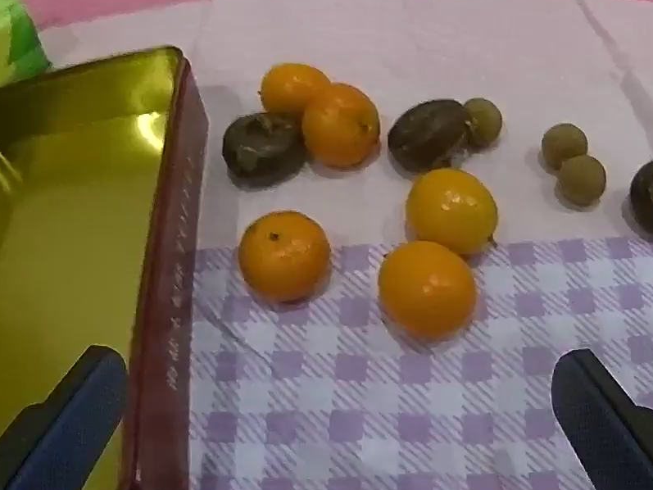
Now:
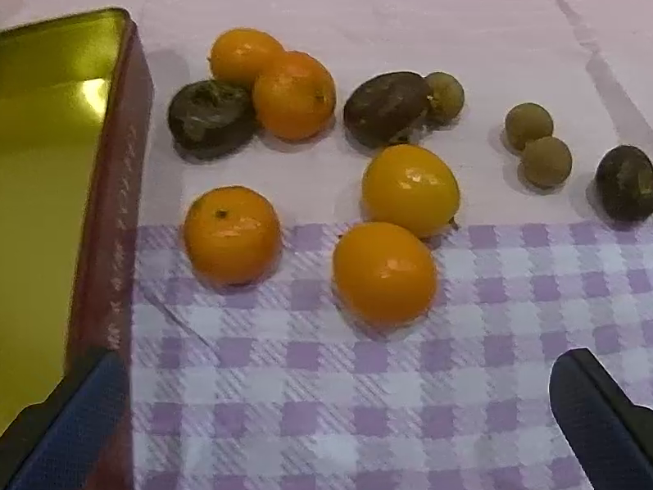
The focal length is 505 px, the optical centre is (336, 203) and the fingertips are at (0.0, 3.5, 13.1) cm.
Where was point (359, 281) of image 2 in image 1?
[402, 297]
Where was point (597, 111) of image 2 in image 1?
[632, 128]
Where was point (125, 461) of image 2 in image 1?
[181, 466]
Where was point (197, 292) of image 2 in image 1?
[252, 309]
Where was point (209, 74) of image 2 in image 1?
[260, 107]
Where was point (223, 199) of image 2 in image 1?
[275, 223]
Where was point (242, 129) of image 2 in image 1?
[293, 158]
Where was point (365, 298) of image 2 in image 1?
[408, 312]
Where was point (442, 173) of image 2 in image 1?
[480, 194]
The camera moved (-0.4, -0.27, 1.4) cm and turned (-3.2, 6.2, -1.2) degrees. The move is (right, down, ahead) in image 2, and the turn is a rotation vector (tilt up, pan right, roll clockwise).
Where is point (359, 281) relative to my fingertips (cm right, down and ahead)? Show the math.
Same point in image 1: (402, 297)
Lens distortion: too large to triangulate
Depth ≈ 17.6 cm
Right of the camera = (x - centre x) * depth / focal length = (359 - 336) * 17.6 / 505 = 0.8 cm
Down from the camera = (y - centre y) * depth / focal length = (281 - 203) * 17.6 / 505 = 2.7 cm
Offset = (right, down, depth) - fingertips = (0.8, 2.7, 17.6) - (0.0, 3.5, 13.1) = (0.8, -0.8, 4.5) cm
Is that point where the fingertips would close? no
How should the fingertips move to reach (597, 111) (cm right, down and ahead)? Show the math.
Same point in image 1: (632, 128)
Lens distortion: too large to triangulate
Depth ≈ 26.1 cm
Right of the camera ≈ 15.1 cm
Down from the camera ≈ -5.4 cm
Offset = (right, down, depth) - fingertips = (15.1, -5.4, 26.1) - (0.0, 3.5, 13.1) = (15.1, -8.9, 13.0) cm
Is that point where the fingertips would close? no
